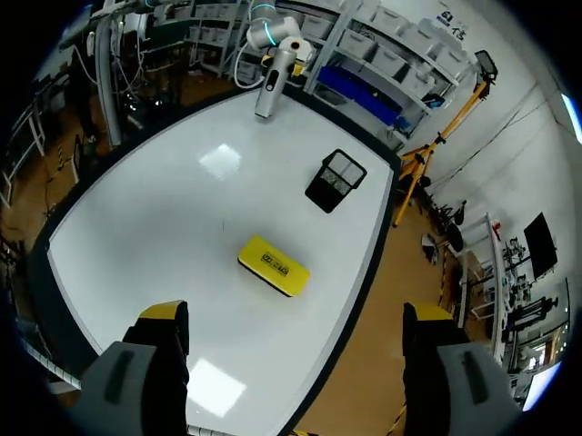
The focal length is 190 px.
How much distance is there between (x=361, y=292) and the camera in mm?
343

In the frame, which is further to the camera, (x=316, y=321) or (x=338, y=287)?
(x=338, y=287)

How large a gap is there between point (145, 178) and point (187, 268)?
0.214m

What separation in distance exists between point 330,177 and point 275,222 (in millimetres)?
132

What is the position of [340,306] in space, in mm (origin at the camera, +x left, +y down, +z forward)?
(-80, 150, 313)

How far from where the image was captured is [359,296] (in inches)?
13.26

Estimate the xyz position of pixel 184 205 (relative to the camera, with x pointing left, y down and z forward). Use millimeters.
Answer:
(201, -30, 302)

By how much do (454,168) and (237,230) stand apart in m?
2.608

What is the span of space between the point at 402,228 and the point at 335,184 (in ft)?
5.548

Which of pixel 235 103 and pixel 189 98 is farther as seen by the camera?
pixel 189 98

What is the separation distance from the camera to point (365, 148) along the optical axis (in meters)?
0.602

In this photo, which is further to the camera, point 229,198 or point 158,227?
point 229,198

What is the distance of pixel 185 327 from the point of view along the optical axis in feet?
0.239

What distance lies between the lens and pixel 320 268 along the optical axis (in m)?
0.337

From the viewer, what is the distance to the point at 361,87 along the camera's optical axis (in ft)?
4.553

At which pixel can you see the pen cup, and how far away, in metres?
(334, 180), 0.341 metres

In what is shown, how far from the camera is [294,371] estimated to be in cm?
23.3

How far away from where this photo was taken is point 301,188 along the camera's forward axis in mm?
411

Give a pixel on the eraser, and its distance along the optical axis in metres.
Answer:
(273,265), 0.280 metres
